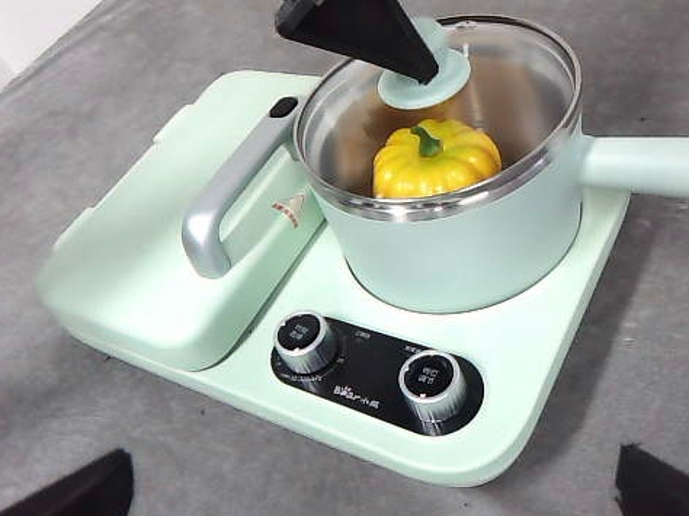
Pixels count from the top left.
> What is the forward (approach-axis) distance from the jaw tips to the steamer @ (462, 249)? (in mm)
223 mm
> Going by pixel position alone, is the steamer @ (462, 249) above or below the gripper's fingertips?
above
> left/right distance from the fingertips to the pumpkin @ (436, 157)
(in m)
right: 0.036 m
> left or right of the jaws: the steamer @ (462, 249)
right
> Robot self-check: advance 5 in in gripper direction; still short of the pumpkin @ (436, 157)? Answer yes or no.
yes
